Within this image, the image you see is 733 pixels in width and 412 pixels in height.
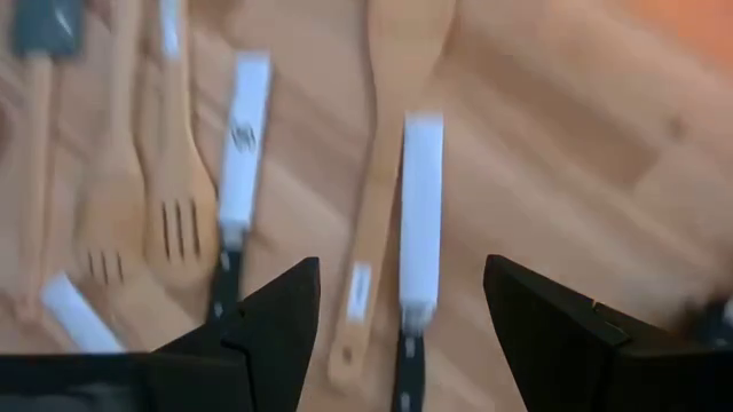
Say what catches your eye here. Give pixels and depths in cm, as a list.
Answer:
- pale wooden spoon [385, 149]: 26.4 cm
- black-handled steel knife [420, 218]: 25.4 cm
- slotted wooden turner [178, 172]: 27.8 cm

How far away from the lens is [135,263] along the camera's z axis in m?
0.28

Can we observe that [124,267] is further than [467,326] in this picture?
Yes

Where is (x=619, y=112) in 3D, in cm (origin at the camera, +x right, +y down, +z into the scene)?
(16.2, -6.2, 24.4)

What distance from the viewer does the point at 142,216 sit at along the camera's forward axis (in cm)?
28.2

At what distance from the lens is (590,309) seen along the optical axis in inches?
2.81

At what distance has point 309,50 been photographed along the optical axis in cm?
27.5

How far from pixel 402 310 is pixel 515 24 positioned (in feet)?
0.70

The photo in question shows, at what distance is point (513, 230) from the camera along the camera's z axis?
250mm

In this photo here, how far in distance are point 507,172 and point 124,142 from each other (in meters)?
0.29

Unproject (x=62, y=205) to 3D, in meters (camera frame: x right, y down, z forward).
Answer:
(-0.253, 0.000, 0.298)

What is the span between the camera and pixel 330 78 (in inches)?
10.71

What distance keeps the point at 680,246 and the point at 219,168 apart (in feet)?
1.06

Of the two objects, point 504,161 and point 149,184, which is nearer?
point 504,161

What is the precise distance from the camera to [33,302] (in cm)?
29.6

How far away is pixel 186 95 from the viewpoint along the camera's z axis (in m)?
0.28

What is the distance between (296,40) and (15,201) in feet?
0.88

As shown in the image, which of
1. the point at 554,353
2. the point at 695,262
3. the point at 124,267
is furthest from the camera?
the point at 124,267
